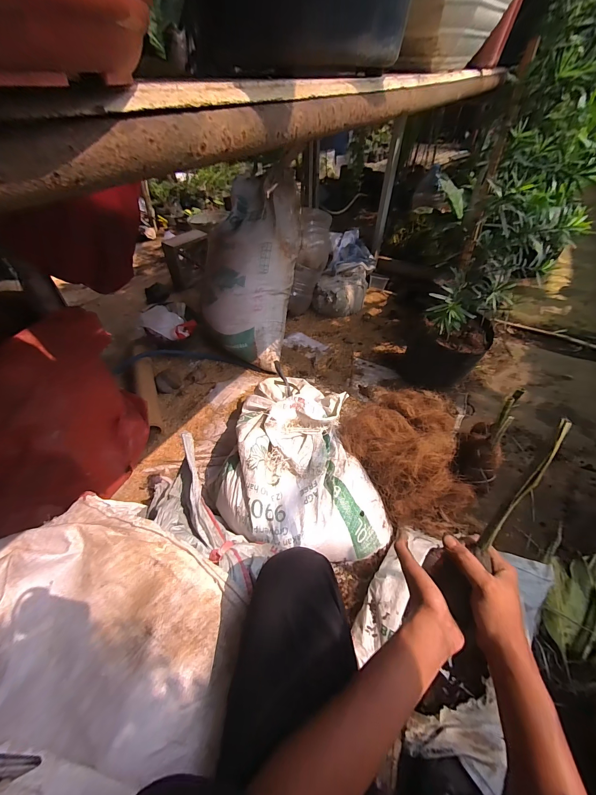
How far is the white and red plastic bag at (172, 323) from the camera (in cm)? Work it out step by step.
Endpoints: (143, 311), (189, 337)
Real size ≈ 22.4 cm
Apparent size = sqrt((189 - 143)^2 + (337 - 311)^2) = 53 px
Focal length ≈ 310 px
Depth = focal length * real size / apparent size = 310 * 22.4 / 53 = 131.0 cm
